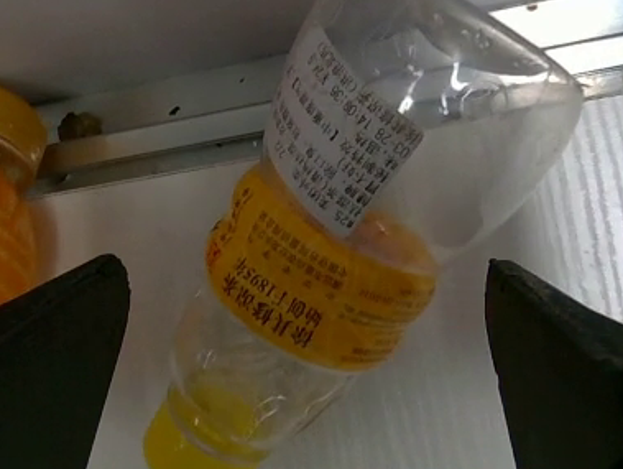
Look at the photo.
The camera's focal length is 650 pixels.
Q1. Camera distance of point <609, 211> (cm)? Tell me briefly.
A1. 17.7 centimeters.

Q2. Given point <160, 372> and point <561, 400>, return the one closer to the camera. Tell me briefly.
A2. It's point <561, 400>.

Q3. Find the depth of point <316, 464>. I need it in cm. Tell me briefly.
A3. Roughly 20.5 centimeters.

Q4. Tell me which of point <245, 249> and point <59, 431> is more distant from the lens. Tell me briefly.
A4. Farther: point <245, 249>

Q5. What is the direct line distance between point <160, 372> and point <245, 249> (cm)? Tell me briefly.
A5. roughly 8.5 centimeters

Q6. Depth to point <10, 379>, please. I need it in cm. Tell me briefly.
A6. Point <10, 379> sits about 9.7 centimeters away.

